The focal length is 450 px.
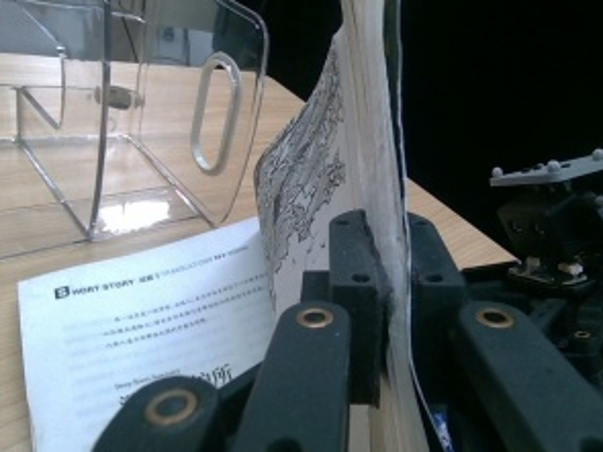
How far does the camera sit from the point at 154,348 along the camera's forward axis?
0.22 m

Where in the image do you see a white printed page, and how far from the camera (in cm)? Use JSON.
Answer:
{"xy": [152, 324], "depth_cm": 23.3}

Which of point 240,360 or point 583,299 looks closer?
point 583,299

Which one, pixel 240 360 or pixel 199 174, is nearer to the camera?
pixel 240 360

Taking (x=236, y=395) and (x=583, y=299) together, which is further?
(x=583, y=299)

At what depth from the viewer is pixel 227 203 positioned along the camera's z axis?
12.12 inches

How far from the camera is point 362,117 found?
9.6cm

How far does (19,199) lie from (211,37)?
6.12 inches

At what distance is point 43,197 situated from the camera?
29.3cm

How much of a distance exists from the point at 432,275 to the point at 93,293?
21.0cm

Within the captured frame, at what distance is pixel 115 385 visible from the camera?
205mm

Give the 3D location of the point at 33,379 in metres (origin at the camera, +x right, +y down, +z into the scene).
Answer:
(-0.114, 0.066, 0.197)

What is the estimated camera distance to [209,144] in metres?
0.30

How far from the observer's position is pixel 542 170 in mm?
214

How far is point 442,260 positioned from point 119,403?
0.17 m

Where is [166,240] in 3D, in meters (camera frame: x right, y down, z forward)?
(-0.088, 0.009, 0.297)

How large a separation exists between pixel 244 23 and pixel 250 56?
0.060ft

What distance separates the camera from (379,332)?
0.08m
